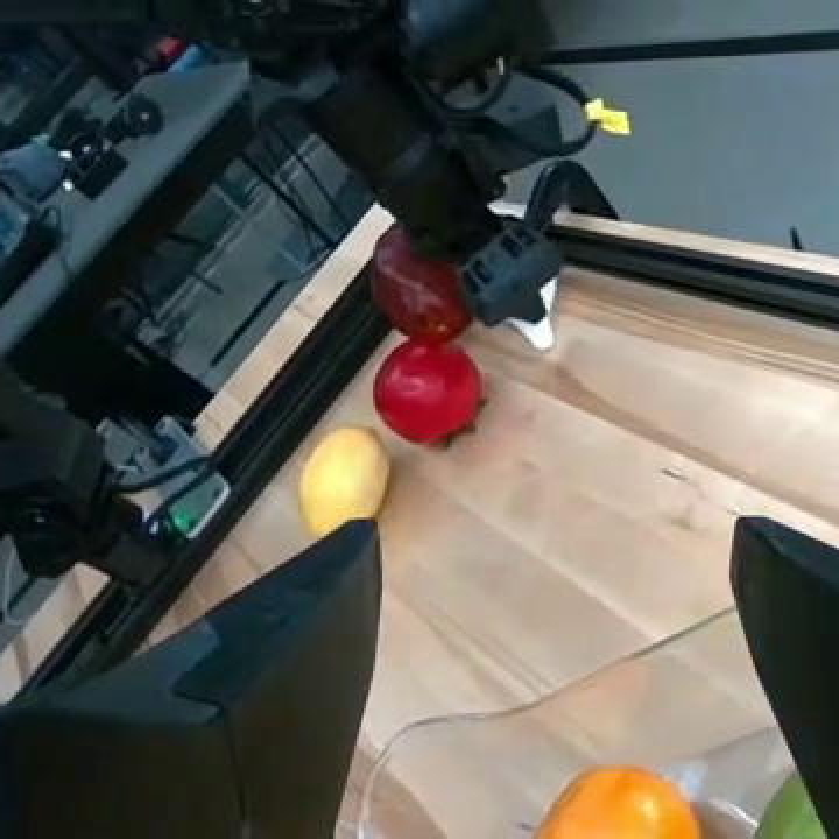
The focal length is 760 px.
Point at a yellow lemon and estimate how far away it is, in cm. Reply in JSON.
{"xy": [348, 469], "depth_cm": 49.0}
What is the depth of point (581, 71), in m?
2.555
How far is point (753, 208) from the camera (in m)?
1.732
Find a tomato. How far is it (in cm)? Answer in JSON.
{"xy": [425, 392], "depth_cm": 48.6}
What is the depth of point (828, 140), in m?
1.718
